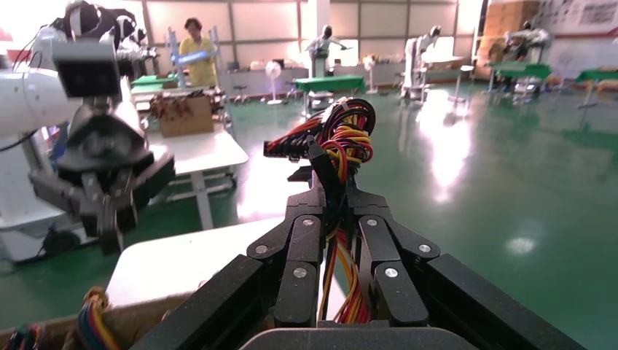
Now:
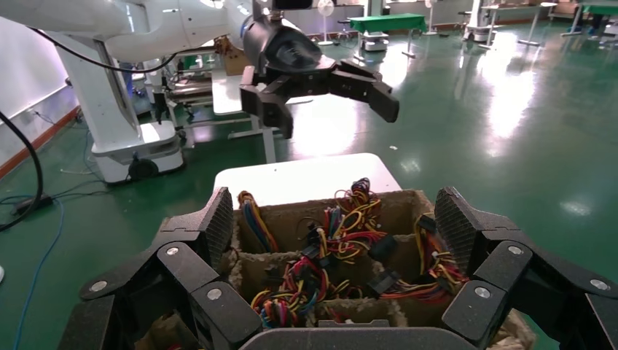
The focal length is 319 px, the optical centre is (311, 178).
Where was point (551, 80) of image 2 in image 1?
[479, 131]
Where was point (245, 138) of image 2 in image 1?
[185, 201]
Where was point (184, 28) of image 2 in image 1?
[30, 107]
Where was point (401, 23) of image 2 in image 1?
[343, 84]
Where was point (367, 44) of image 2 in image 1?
[313, 102]
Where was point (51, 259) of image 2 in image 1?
out of view
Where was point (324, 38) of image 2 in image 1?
[273, 97]
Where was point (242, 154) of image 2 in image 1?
[181, 217]
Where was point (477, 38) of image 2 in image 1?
[412, 96]
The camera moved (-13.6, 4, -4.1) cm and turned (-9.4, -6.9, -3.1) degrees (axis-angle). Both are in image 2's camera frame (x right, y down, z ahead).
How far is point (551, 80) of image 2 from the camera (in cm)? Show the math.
Match in image 1: (479, 131)
Lens distortion: small
With the camera's turn undone = (479, 131) rotated by (9.4, 6.9, 3.1) degrees = (544, 81)
Shift in x = 544 - 551 = -7 px, too small to triangulate
Depth by eye ≈ 378.5 cm
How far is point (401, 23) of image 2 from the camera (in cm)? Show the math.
Match in image 1: (343, 84)
Lens distortion: small
With the camera's turn undone = (343, 84) rotated by (9.4, 6.9, 3.1) degrees = (393, 24)
Shift in x = 393 - 401 = -8 px, too small to triangulate
Depth by eye ≈ 521.8 cm
